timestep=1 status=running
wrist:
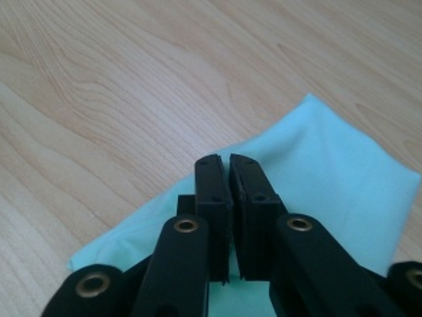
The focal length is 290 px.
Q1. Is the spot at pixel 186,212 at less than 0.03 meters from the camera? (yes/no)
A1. no

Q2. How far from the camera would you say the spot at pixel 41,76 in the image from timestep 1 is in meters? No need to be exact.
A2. 0.19

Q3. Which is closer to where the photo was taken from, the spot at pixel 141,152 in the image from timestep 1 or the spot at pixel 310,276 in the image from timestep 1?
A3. spot at pixel 310,276 in the image from timestep 1

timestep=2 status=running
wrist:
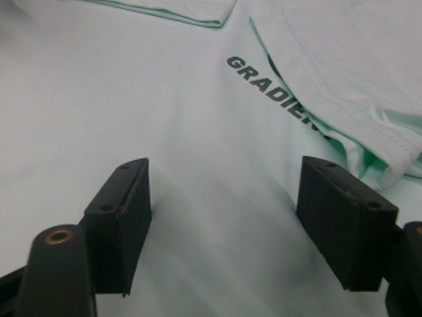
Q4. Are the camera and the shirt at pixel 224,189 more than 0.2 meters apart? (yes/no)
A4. no

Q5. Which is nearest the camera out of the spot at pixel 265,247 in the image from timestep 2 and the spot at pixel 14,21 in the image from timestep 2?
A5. spot at pixel 265,247 in the image from timestep 2

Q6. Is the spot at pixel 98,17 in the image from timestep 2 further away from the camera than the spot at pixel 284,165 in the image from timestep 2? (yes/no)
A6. yes

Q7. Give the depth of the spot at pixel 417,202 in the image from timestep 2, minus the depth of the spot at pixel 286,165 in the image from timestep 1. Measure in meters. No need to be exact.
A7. -0.06

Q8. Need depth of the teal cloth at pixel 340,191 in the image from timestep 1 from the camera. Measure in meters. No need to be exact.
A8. 0.16

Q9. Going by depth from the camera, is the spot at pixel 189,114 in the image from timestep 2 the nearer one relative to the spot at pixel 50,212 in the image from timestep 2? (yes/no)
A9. no

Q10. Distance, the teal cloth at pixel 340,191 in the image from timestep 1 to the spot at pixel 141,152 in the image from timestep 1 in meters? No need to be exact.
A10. 0.12

